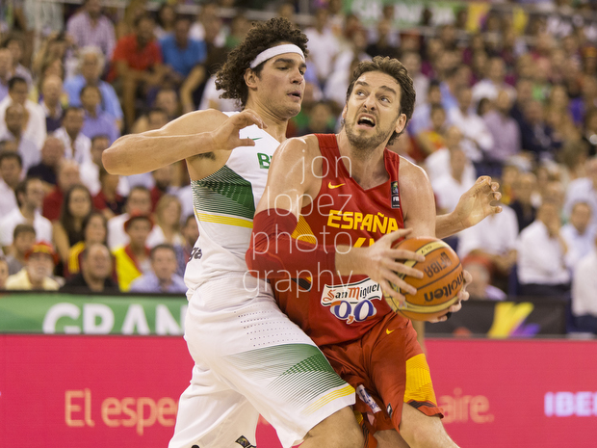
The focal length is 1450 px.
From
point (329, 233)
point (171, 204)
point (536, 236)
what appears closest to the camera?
point (329, 233)

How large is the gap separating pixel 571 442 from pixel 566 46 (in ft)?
64.0

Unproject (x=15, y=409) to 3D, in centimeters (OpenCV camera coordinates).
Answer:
(-194, 127, 995)

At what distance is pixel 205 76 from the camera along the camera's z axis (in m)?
21.2

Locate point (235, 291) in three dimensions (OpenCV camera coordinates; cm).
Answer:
(-32, 34, 727)

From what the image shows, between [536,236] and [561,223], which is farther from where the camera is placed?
[561,223]

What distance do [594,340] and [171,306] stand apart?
3516 mm

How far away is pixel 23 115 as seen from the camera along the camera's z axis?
55.9ft

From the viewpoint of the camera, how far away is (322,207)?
7211 millimetres

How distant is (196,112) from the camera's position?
7.71 metres

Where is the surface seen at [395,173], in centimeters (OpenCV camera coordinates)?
(51, -26, 758)

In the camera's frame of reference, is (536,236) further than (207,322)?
Yes

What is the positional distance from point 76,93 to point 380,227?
1239 cm

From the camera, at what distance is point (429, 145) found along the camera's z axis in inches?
864

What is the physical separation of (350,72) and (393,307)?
16.8m

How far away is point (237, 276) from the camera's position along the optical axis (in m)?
7.34

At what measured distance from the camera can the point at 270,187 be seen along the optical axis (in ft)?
21.9

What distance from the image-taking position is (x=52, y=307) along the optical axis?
37.3ft

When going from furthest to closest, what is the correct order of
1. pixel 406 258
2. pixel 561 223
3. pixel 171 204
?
pixel 561 223 → pixel 171 204 → pixel 406 258

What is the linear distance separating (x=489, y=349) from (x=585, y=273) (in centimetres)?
630

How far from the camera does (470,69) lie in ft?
88.6

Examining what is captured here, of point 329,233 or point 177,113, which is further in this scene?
point 177,113

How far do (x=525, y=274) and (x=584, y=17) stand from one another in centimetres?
1459
